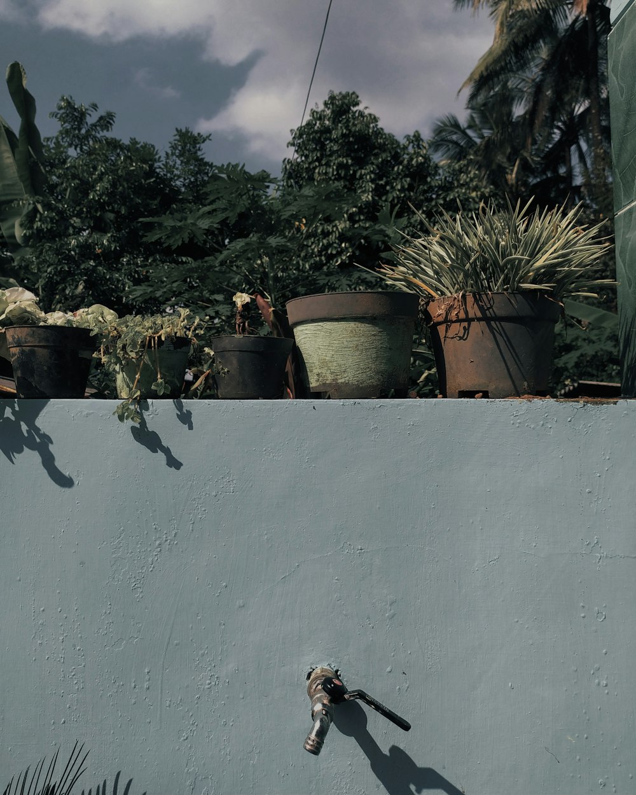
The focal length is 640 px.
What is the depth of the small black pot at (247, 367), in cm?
221.5
